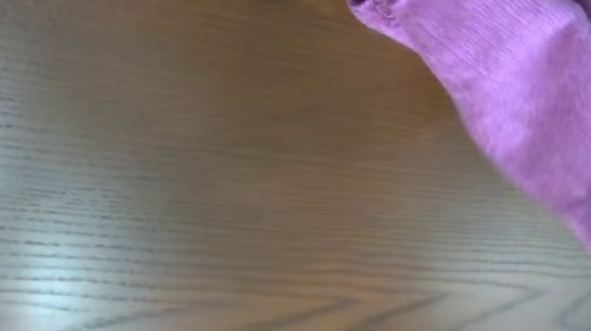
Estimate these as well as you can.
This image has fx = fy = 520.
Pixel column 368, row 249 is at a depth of 0.344 metres.
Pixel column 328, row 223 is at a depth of 0.321 metres.
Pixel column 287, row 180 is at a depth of 0.295 metres.
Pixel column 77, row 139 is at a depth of 0.238 metres.
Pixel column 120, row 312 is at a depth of 0.287 metres.
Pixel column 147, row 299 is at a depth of 0.290 metres.
